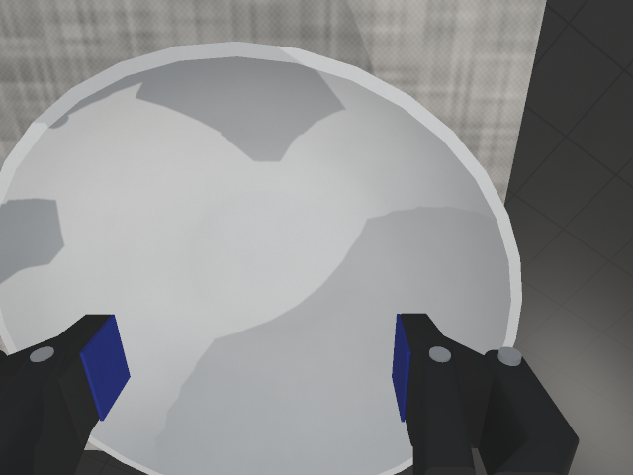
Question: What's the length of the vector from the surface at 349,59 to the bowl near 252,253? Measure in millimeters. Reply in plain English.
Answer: The Euclidean distance from the surface at 349,59 to the bowl near 252,253 measures 75 millimeters.

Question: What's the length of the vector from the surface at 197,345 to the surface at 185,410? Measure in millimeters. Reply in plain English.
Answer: The Euclidean distance from the surface at 197,345 to the surface at 185,410 measures 25 millimeters.

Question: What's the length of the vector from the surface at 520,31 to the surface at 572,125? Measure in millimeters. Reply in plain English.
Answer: The Euclidean distance from the surface at 520,31 to the surface at 572,125 measures 36 millimeters.

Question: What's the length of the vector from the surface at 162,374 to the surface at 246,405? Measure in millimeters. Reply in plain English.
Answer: The Euclidean distance from the surface at 162,374 to the surface at 246,405 measures 36 millimeters.

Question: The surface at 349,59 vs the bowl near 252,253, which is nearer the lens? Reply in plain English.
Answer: Between the bowl near 252,253 and the surface at 349,59, the nearer to the camera turns out to be the surface at 349,59.

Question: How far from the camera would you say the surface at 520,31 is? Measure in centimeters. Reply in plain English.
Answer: Measured from the camera, the surface at 520,31 is 12 centimeters away.

